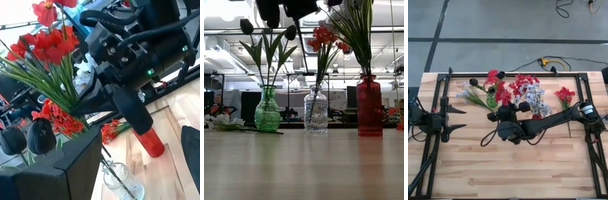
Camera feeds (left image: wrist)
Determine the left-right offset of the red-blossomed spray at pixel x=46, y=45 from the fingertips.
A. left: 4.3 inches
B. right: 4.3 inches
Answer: A.
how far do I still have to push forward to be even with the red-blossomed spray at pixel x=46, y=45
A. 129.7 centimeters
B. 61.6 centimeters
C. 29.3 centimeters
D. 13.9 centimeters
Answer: D.
